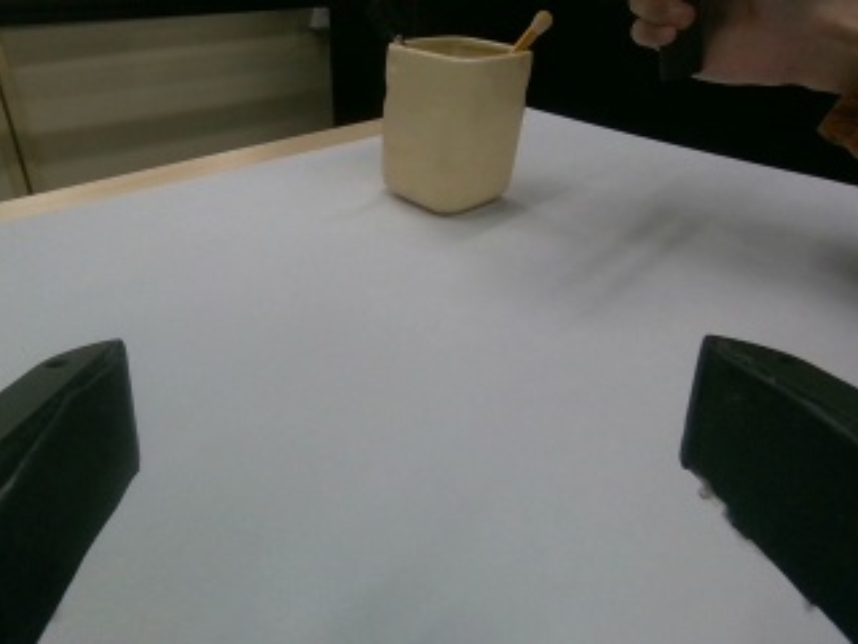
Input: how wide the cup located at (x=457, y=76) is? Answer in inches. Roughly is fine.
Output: 4 in.
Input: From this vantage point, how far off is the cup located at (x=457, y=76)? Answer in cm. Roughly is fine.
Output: 38 cm.
